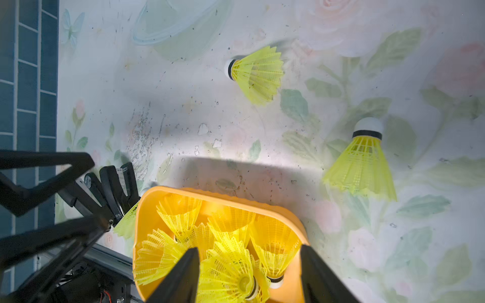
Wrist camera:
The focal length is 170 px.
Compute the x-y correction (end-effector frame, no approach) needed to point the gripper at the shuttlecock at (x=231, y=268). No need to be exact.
2 centimetres left / 12 centimetres down
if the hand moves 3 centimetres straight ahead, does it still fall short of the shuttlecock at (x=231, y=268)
yes
